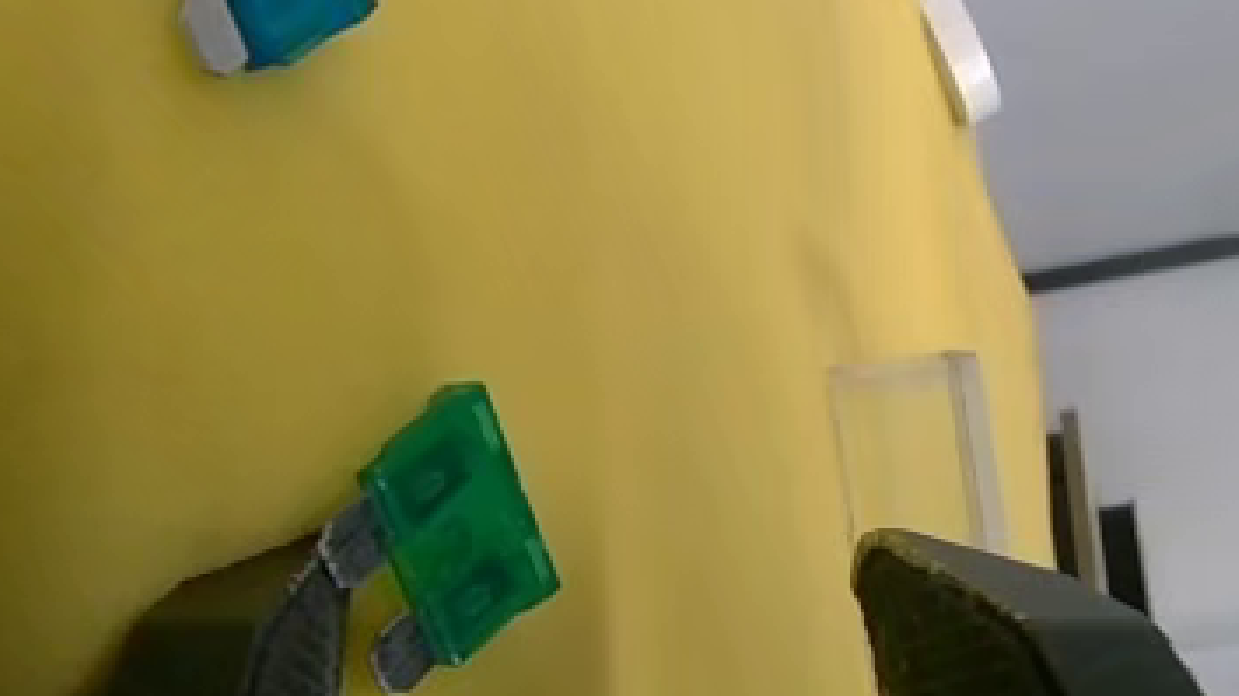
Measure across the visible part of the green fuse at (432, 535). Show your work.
Physical size ≈ 1.6 cm
Opposite edges: (387, 445), (485, 642)
Size in the image = sqrt((485 - 387)^2 + (642 - 445)^2) = 220 px
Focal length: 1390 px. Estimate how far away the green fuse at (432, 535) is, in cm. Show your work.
Distance = focal length * physical size / size in the image = 1390 * 1.6 / 220 = 10.1 cm
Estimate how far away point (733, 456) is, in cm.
17.6
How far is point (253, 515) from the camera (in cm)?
8.6
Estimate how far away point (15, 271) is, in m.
0.070
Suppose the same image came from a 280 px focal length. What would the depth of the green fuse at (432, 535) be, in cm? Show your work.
Distance = focal length * physical size / size in the image = 280 * 1.6 / 220 = 2.0 cm
